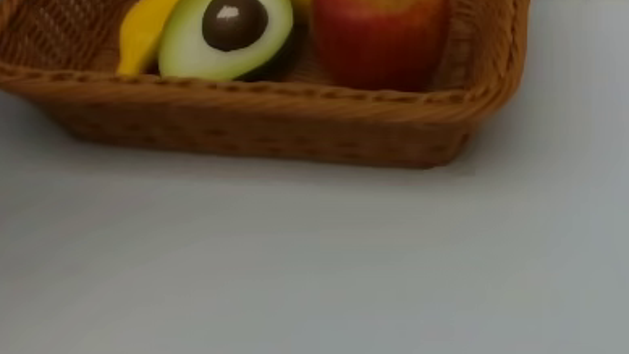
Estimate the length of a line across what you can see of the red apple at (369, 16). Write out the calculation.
True size ≈ 7.7 cm
Endpoints: (312, 16), (448, 16)
Apparent size = 448 - 312 = 136 px
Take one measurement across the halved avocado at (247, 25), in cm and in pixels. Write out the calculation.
True size ≈ 7.5 cm
Endpoints: (165, 25), (293, 25)
Apparent size = 293 - 165 = 128 px
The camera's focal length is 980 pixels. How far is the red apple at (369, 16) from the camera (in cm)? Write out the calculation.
Depth = focal length · true size / apparent size = 980 · 7.7 / 136 = 55.5 cm
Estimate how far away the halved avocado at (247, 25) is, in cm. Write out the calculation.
Depth = focal length · true size / apparent size = 980 · 7.5 / 128 = 57.4 cm
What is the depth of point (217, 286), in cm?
50.9
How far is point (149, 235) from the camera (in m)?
0.533
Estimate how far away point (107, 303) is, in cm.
50.0
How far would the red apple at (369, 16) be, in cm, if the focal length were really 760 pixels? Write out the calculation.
Depth = focal length · true size / apparent size = 760 · 7.7 / 136 = 43.0 cm
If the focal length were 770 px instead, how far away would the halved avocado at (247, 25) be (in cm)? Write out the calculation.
Depth = focal length · true size / apparent size = 770 · 7.5 / 128 = 45.1 cm
